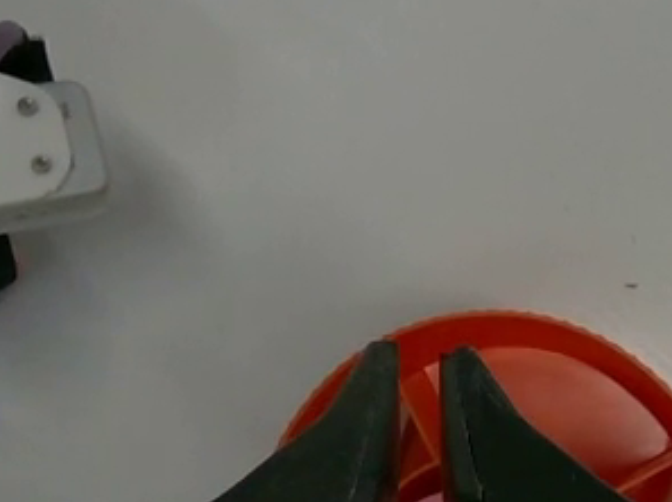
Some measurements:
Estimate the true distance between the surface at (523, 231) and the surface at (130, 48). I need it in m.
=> Around 0.214m.
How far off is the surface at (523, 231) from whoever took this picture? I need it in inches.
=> Approximately 14.7in.
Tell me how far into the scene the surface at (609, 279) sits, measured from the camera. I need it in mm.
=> Looks like 358mm.
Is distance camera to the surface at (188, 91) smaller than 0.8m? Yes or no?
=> Yes.
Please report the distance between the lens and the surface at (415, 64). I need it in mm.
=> About 404mm from the camera.
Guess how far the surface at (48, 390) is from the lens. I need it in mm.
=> Somewhere near 415mm.
